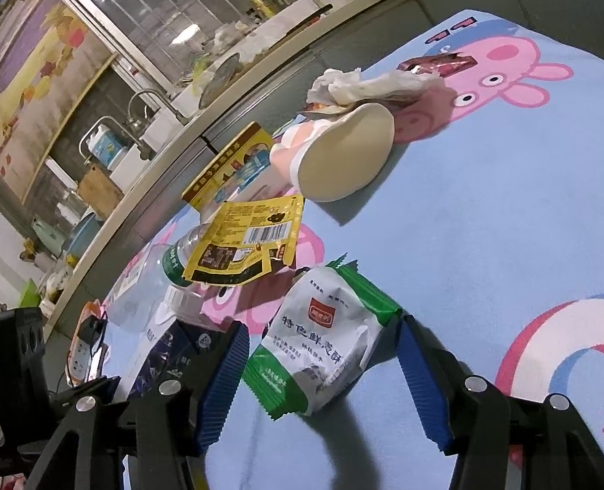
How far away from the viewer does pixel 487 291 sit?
10.4cm

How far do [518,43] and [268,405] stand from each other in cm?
33.8

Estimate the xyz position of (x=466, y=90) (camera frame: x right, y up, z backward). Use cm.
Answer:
(12.8, 12.4, -19.3)

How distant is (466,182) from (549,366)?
0.342 ft

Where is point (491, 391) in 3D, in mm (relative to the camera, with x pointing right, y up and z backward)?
(51, -40, -64)

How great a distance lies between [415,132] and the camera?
20.5cm

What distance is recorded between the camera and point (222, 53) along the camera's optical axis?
1122 millimetres

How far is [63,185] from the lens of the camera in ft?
4.291

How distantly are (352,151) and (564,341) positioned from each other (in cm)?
16.5

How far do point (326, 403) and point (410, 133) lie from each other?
191 mm

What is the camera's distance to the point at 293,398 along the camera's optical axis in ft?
0.397

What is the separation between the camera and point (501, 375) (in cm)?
8.2

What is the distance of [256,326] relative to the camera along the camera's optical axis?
0.639 feet

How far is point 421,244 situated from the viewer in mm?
143

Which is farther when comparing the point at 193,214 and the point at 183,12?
the point at 183,12

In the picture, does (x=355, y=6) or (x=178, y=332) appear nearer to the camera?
(x=178, y=332)

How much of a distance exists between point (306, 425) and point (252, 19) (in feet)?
4.942

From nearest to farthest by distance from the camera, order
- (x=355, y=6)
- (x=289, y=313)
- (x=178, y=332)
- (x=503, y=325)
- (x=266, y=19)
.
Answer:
(x=503, y=325)
(x=289, y=313)
(x=178, y=332)
(x=355, y=6)
(x=266, y=19)

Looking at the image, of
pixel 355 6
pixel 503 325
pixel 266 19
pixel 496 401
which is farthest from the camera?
pixel 266 19

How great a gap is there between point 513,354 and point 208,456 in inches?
7.03

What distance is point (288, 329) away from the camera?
0.142 m

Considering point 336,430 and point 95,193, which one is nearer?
point 336,430

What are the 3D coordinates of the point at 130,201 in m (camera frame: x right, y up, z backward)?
(-0.547, 0.140, -0.854)
